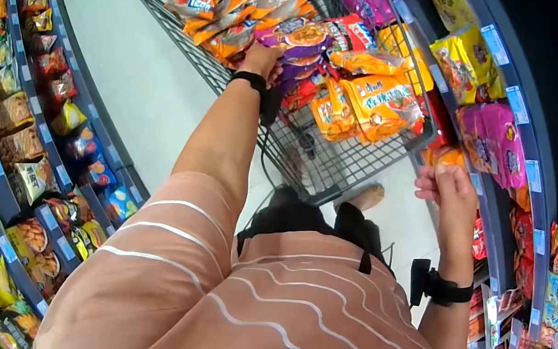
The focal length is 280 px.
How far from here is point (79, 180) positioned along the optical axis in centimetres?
105.8

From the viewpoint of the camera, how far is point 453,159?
779 millimetres

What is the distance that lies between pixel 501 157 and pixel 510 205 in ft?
1.390

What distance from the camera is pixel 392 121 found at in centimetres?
54.7

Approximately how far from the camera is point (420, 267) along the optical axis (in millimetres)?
367

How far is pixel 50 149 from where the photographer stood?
2.750 feet

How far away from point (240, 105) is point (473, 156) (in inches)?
26.22

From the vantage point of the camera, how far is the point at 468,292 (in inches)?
11.92

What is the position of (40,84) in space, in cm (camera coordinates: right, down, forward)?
(-111.7, -43.1, 92.3)

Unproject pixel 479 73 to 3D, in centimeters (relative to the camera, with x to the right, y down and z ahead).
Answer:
(48.8, -24.7, 52.6)

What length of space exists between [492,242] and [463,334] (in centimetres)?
71.1

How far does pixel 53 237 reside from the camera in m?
0.715

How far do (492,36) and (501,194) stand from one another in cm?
59.8

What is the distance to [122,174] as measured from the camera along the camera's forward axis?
1205 millimetres

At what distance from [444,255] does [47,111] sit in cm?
151.6

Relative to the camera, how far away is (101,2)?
1.009 meters

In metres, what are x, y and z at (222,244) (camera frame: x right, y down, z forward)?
(-0.047, 0.058, 0.227)

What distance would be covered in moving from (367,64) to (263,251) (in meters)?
0.413
